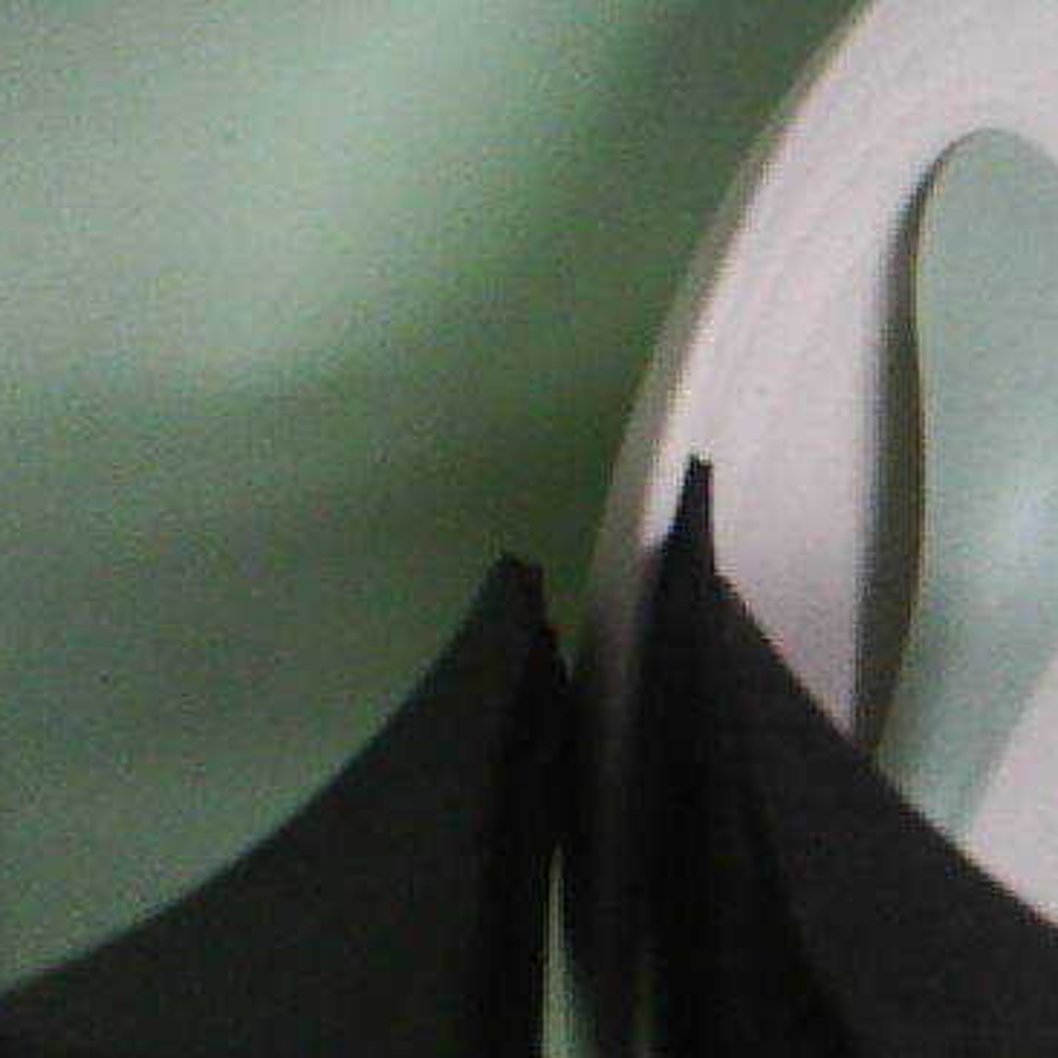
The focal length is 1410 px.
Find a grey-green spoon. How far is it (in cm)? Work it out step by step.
Location: (1030, 322)
Endpoints: (999, 759), (1043, 153)
Apparent size = √((1043 − 999)² + (759 − 153)²) = 608 px
Actual size ≈ 8.1 cm
Depth = focal length × actual size ÷ apparent size = 1410 × 8.1 ÷ 608 = 18.8 cm
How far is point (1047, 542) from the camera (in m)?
0.187
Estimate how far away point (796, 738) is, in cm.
9.4
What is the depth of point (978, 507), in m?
0.183
